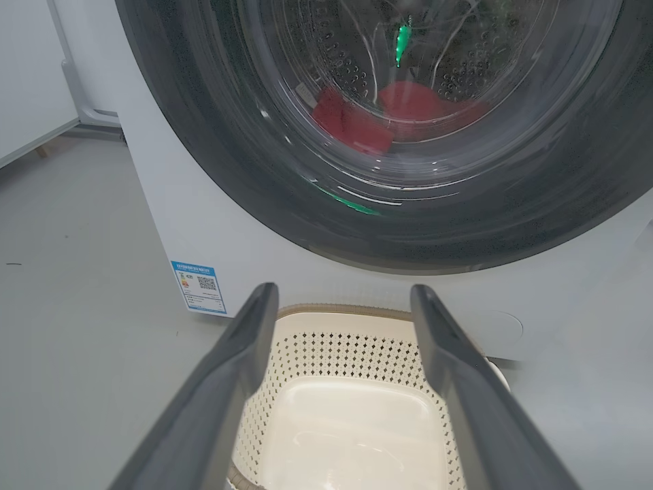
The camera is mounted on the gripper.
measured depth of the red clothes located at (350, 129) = 39.1 centimetres
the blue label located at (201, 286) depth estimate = 51.9 centimetres
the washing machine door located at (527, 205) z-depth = 31.0 centimetres
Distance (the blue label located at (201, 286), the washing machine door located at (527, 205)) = 45.3 centimetres
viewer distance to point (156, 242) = 74.5 centimetres
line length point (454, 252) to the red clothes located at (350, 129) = 18.4 centimetres
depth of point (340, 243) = 36.5 centimetres
